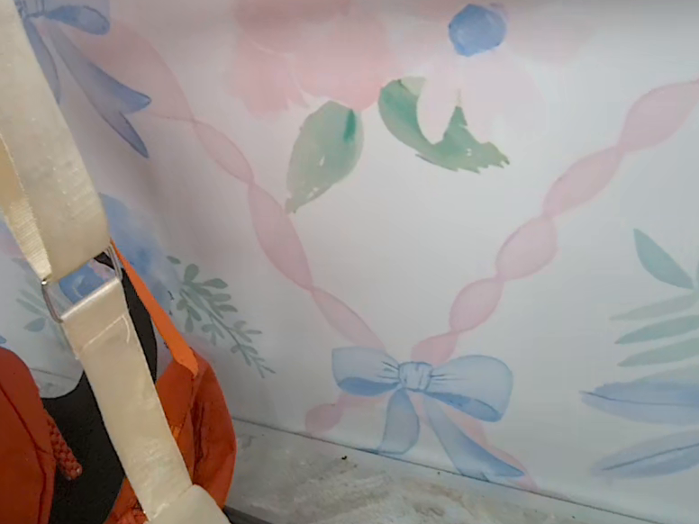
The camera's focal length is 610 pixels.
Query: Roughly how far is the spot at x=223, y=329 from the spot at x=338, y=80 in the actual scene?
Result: approx. 0.246 meters
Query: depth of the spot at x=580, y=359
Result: approx. 0.466 meters
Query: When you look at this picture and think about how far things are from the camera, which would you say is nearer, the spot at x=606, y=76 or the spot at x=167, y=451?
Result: the spot at x=167, y=451
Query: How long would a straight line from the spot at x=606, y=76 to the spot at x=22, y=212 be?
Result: approx. 0.317 meters
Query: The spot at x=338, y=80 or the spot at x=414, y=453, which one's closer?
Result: the spot at x=338, y=80
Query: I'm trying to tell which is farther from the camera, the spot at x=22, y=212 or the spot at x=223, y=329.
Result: the spot at x=223, y=329
